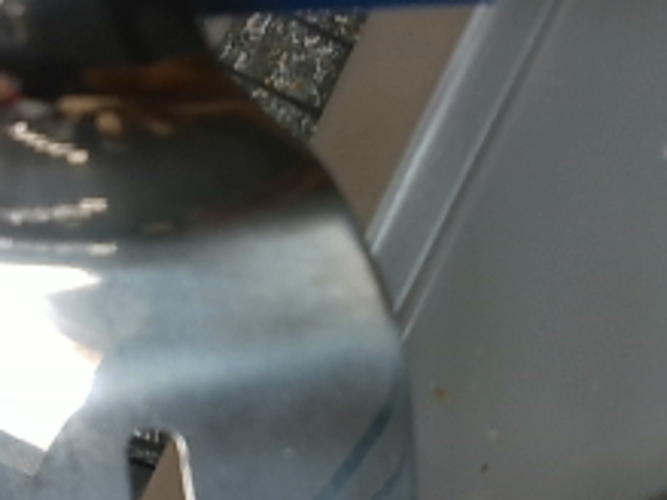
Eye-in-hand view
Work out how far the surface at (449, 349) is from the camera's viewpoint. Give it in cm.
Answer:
13.0 centimetres
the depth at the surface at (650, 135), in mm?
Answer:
131 millimetres
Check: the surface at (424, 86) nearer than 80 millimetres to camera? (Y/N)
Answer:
N
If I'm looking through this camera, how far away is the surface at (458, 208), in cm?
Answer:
12.6 centimetres
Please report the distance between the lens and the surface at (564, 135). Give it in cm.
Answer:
12.8 centimetres
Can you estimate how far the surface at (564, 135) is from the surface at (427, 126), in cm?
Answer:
1.9 centimetres
